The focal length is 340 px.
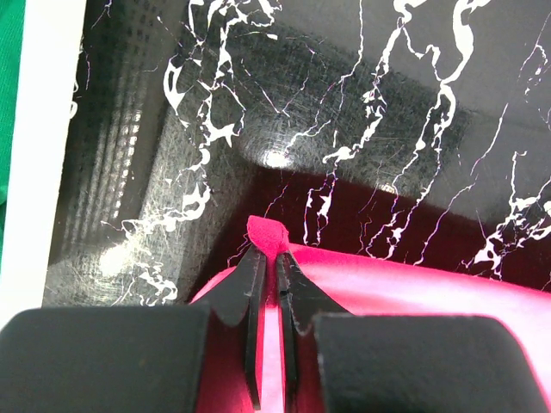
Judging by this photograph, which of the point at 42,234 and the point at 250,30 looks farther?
the point at 250,30

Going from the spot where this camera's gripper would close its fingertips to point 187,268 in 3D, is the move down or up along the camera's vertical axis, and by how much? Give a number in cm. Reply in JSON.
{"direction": "down", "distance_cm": 2.3}

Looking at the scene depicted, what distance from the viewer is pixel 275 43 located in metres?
0.198

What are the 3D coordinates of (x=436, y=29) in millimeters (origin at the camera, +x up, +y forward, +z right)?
(113, 208, 100)

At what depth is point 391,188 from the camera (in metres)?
0.246

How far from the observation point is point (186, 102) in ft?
0.664

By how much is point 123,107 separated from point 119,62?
0.025 meters

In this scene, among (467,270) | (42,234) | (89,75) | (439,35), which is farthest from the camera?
(467,270)

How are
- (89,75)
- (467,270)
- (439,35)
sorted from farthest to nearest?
1. (467,270)
2. (439,35)
3. (89,75)

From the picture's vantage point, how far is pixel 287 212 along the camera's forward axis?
0.241 metres

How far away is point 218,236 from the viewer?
23.9 centimetres

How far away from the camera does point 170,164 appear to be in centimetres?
21.5

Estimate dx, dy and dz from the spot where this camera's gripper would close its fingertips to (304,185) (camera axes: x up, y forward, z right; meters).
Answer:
(0.036, 0.085, 0.021)

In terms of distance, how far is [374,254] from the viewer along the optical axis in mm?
266

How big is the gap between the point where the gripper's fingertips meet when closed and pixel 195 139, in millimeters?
102

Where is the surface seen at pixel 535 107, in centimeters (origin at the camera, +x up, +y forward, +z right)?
(7.3, 23.9, 18.6)

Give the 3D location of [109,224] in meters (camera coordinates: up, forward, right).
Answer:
(-0.010, 0.223, -0.112)

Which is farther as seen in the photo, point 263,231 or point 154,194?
point 154,194

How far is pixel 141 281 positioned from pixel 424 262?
223 millimetres

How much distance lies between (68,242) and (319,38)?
0.209 metres

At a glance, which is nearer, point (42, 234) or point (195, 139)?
point (42, 234)

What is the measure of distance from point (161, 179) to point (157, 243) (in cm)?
4.7

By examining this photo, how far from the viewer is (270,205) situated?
23.6cm

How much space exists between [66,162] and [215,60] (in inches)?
4.33

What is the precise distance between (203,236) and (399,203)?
14.6 centimetres

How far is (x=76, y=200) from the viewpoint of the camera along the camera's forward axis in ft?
0.702

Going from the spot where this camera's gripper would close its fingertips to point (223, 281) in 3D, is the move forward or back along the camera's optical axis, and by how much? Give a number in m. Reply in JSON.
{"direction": "back", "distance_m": 0.051}
